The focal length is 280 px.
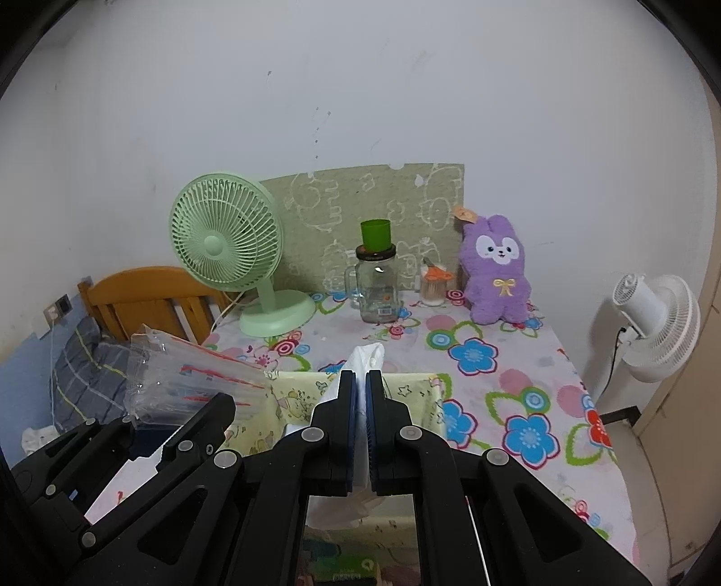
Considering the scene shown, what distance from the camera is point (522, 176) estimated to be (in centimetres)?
46.2

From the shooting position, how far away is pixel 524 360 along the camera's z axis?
15.04 inches

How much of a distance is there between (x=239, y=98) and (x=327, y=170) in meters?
0.280

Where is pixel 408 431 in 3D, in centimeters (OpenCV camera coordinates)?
(1.5, 3.7, 7.8)

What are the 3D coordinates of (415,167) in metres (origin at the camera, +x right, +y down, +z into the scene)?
(0.114, -0.283, 0.497)

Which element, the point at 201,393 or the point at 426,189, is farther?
the point at 426,189

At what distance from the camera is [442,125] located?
44.2 cm

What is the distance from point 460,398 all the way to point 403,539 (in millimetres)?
221

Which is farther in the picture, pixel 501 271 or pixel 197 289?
pixel 197 289

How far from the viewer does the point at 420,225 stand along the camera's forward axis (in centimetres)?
55.7

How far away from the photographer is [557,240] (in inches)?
20.18

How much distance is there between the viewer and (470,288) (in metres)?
0.492

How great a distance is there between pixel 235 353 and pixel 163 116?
65.0 cm

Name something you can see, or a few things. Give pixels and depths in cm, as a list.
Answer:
- yellow fabric bin [419,388]: 26.5 cm
- white tissue pack [363,361]: 14.0 cm

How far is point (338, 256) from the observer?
618 millimetres

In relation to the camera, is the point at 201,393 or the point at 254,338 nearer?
the point at 201,393

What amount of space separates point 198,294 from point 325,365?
0.482 meters

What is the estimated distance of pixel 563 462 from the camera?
22.1 centimetres
